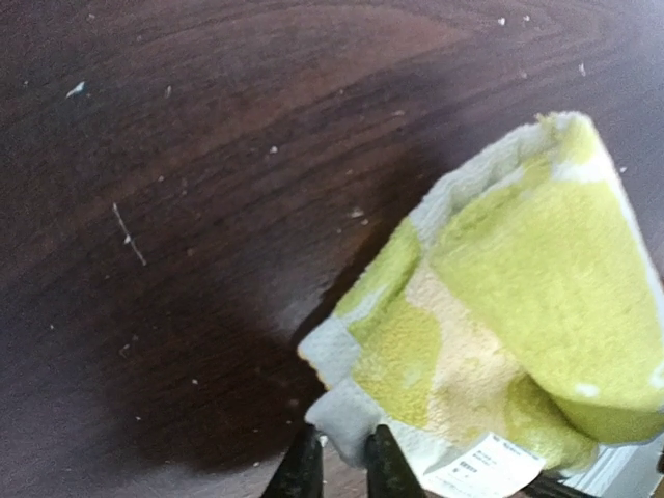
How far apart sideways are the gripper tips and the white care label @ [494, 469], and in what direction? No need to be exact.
Right: 5 centimeters.
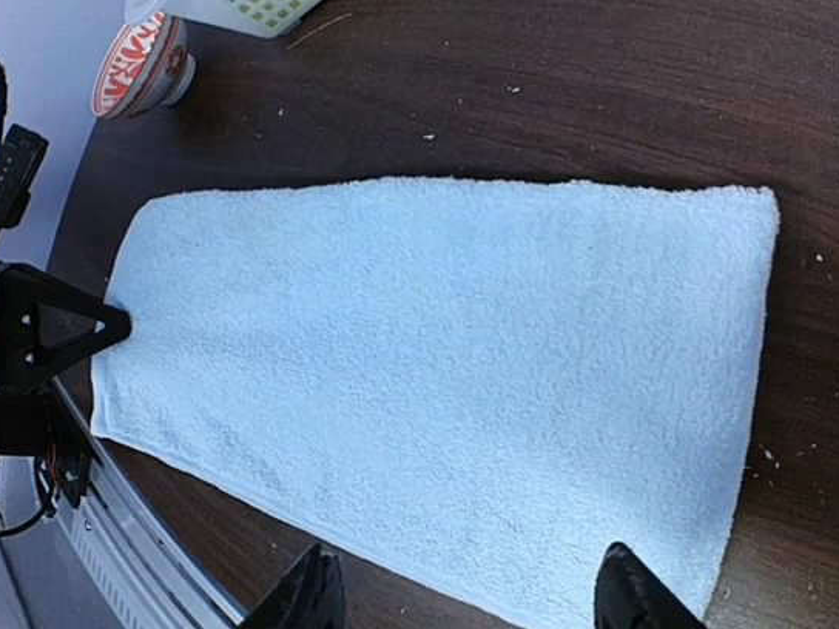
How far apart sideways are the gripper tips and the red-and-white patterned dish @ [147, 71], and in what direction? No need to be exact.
Left: 24 centimeters.
